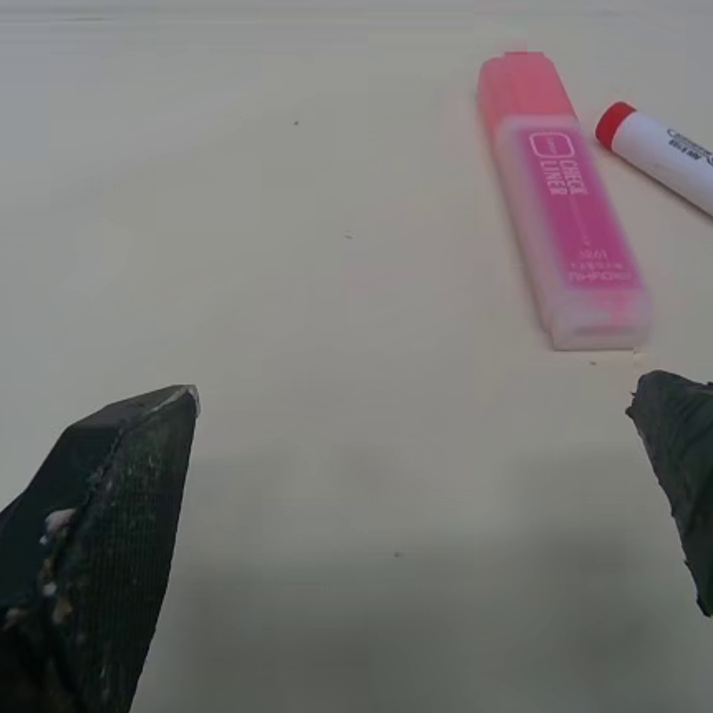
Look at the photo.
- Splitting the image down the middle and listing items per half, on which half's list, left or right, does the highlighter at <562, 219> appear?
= right
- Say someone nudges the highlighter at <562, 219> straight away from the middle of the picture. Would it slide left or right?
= right
